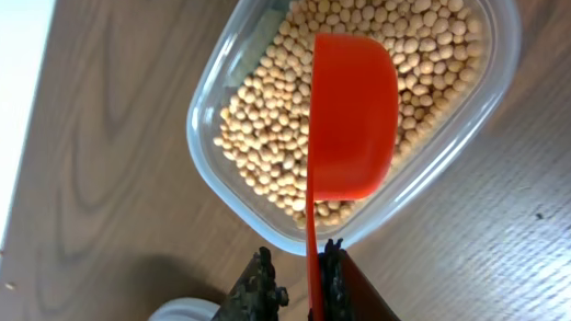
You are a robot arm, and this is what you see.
camera depth of the surface at (438, 263) ... 23.3 cm
camera depth of the surface at (73, 226) ... 39.5 cm
the surface at (446, 293) depth ... 23.6 cm
distance camera to the surface at (84, 135) ... 35.1 cm
viewer distance to the surface at (522, 147) ... 19.7 cm
the surface at (30, 8) distance to camera ... 30.9 cm
